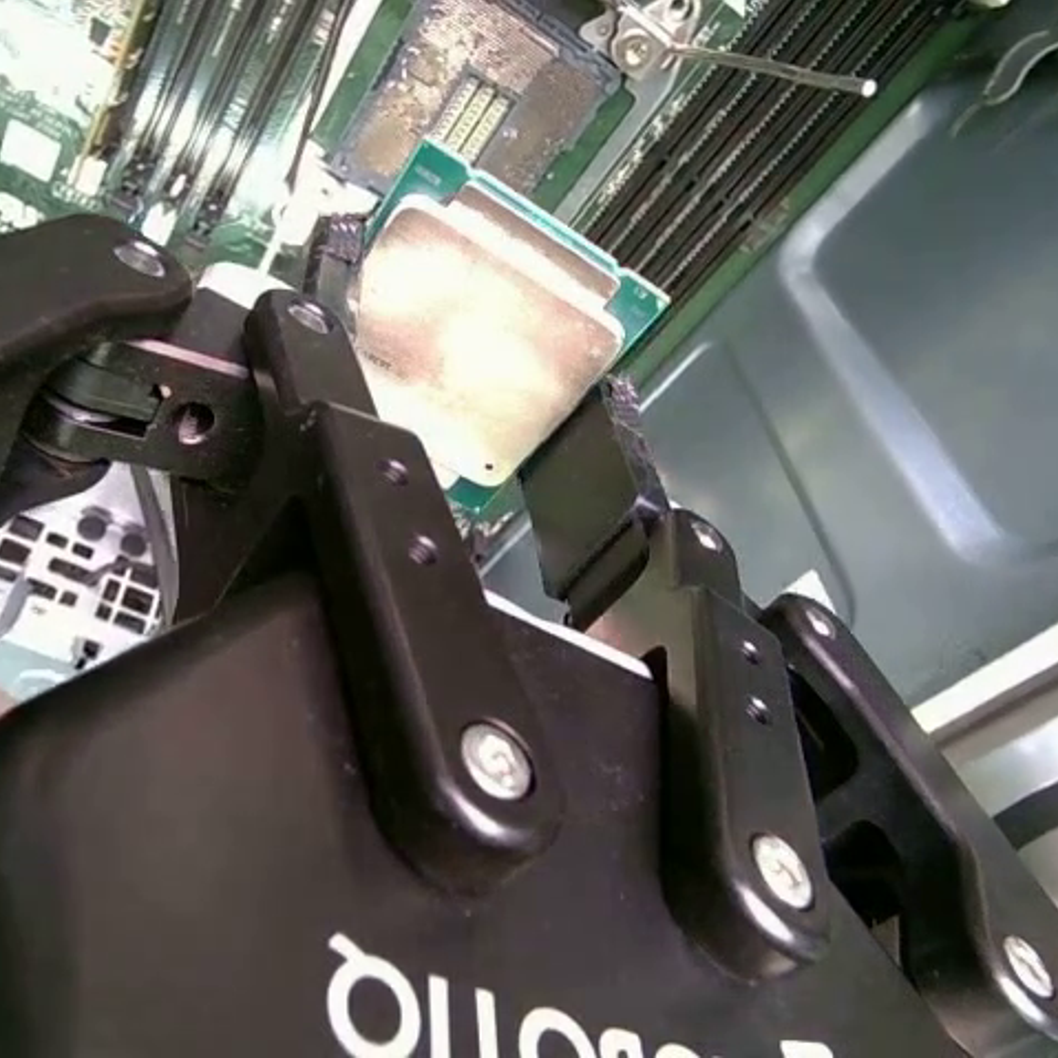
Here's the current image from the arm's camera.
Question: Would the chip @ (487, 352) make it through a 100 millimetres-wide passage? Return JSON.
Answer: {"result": true}

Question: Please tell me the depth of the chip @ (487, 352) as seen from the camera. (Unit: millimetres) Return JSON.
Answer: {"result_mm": 146}

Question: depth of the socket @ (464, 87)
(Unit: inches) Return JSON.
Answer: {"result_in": 8.4}

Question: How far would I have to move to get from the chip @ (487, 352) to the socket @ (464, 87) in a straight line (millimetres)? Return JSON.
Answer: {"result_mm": 103}

